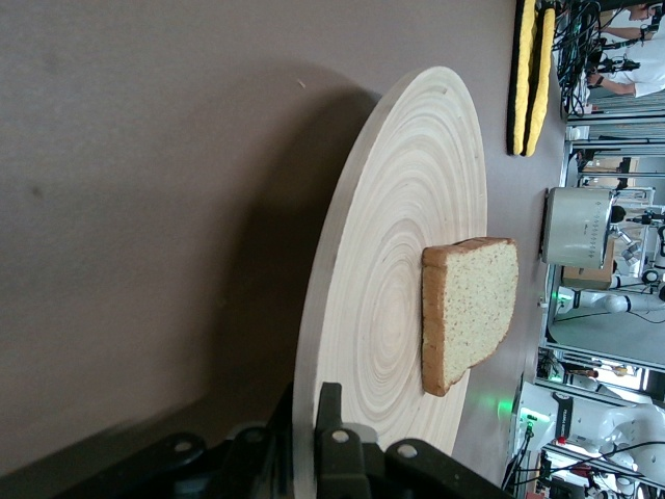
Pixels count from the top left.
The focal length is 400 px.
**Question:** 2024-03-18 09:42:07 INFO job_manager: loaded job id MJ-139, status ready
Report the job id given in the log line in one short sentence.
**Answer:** The job id is MJ-139.

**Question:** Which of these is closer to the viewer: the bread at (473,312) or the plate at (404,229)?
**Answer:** The plate

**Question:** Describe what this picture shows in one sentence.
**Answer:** A slice of bread sits on a round, pale wooden board at a black gripper, with a white toaster-like appliance, robot arms and people in the background.

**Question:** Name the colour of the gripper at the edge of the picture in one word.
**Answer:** Black

